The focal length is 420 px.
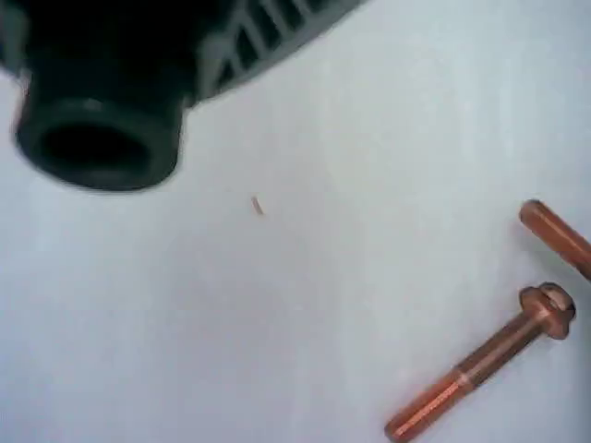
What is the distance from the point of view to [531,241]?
230mm

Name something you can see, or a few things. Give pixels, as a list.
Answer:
- black sleeve (92, 138)

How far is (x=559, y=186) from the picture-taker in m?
0.23

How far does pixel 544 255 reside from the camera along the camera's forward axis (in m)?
0.23

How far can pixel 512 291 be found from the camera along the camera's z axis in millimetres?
232
